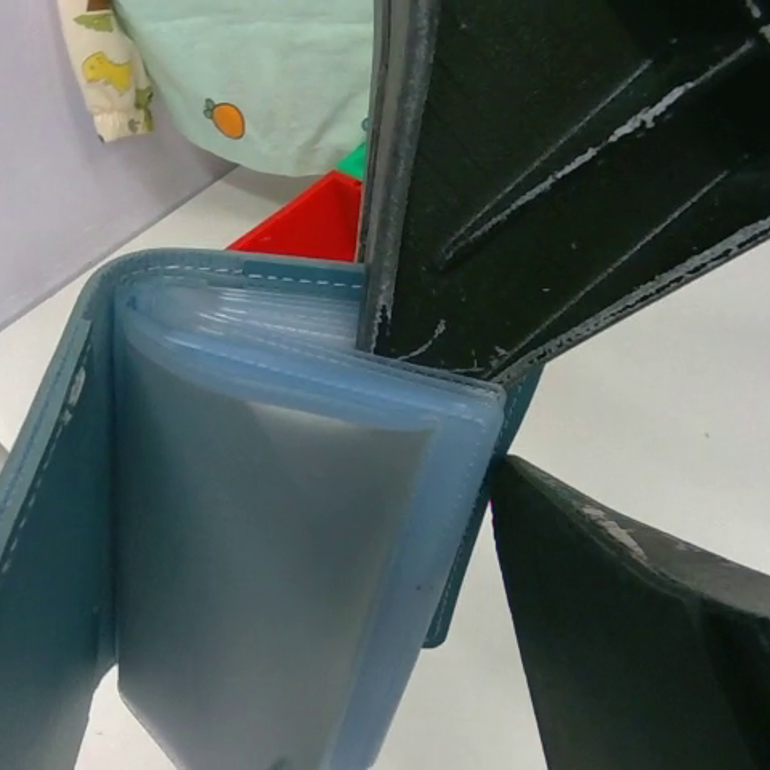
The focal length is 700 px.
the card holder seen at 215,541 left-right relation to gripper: left
